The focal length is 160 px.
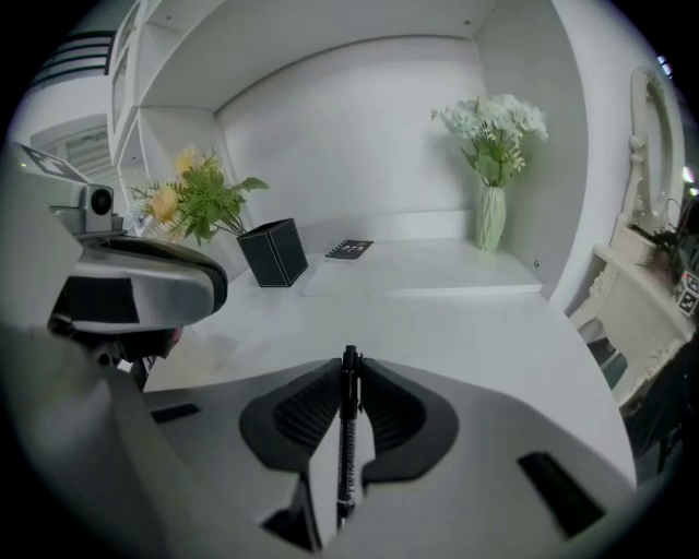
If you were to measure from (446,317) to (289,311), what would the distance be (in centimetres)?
23.2

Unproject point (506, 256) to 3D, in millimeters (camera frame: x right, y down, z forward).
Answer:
(304, -46, 256)

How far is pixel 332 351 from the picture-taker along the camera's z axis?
185 mm

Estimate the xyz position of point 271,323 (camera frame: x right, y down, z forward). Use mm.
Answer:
(-128, 70, 242)

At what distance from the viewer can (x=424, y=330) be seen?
186 millimetres

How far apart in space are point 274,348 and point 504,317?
0.31m

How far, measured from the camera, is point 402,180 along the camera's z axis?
1.114 ft

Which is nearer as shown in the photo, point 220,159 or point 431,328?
point 431,328

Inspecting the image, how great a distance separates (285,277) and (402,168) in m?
0.35

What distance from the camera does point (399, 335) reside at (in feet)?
0.61

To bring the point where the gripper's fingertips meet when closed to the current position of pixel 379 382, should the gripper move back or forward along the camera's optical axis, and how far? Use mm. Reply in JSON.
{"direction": "back", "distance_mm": 22}

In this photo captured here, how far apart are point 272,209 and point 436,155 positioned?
45.0cm

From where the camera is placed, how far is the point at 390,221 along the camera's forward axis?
1.244ft

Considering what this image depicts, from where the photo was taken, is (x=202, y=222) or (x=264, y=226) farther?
(x=264, y=226)

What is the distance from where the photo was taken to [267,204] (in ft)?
1.43

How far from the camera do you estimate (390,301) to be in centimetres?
23.6

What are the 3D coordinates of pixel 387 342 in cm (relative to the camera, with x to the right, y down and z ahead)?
(4.0, 7.3, 18.3)

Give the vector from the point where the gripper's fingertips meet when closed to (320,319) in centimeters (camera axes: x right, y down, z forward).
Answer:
(-3.9, 0.5, 12.7)

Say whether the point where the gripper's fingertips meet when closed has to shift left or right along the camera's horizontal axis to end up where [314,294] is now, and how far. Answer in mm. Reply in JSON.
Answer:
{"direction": "left", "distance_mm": 59}

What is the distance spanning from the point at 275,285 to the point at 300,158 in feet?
1.04

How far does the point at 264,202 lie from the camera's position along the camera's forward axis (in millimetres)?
432

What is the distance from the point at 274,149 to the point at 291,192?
0.418ft

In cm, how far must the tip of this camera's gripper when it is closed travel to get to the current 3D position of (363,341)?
8.8

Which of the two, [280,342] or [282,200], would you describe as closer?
[280,342]

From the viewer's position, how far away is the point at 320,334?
20.9 centimetres

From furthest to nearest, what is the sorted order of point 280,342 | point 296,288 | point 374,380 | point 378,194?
1. point 378,194
2. point 296,288
3. point 280,342
4. point 374,380

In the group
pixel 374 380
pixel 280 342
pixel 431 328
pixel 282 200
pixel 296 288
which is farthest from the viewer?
pixel 282 200
